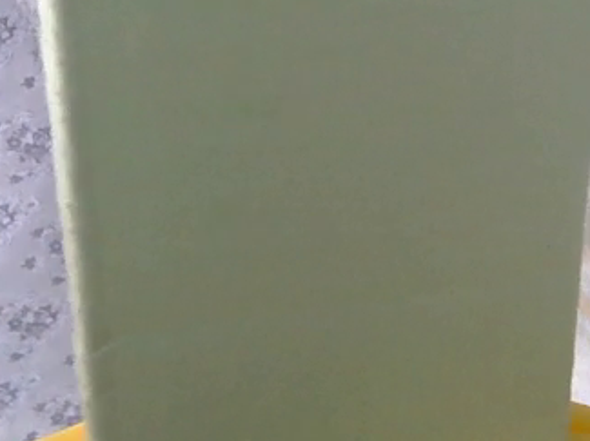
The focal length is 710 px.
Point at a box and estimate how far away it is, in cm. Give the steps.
Location: (324, 160)
Edges: (57, 157), (589, 157)
Size in the image = 589 - 57 = 532 px
Physical size ~ 4.1 cm
Depth = focal length * physical size / size in the image = 710 * 4.1 / 532 = 5.5 cm
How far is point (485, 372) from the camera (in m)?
0.060
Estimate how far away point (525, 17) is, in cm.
5.5
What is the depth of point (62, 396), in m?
0.748
